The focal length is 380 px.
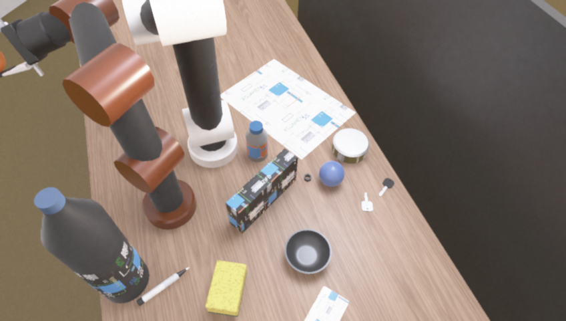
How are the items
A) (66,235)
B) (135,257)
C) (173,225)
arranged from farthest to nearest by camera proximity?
(173,225) > (135,257) > (66,235)

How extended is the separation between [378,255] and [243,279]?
275 millimetres

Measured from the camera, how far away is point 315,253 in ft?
2.490

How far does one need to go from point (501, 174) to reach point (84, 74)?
0.767m

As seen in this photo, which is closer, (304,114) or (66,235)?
(66,235)

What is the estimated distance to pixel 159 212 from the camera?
769 mm

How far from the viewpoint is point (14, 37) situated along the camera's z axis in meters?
0.719

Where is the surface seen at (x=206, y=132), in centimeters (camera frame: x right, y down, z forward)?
(-16.0, -5.9, 79.6)

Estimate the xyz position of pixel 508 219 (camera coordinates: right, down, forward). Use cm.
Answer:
(46.7, 12.1, 78.8)

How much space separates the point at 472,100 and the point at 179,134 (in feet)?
2.190

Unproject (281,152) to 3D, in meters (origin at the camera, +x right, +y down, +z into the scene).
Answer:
(-0.002, -0.018, 0.799)

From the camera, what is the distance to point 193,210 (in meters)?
0.798

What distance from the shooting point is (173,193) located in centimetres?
73.3

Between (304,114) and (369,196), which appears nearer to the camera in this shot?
(369,196)

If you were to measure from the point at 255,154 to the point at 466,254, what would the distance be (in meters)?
0.586

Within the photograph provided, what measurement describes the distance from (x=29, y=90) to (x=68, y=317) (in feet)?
4.340

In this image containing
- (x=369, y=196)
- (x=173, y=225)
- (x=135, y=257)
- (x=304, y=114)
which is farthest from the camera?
(x=304, y=114)

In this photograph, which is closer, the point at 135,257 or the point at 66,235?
the point at 66,235

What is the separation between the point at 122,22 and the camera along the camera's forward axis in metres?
1.190

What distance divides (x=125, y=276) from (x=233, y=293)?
0.185 m

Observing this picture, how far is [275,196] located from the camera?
821mm

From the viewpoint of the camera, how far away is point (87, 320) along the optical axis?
1413 millimetres

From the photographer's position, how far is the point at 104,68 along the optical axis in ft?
1.647
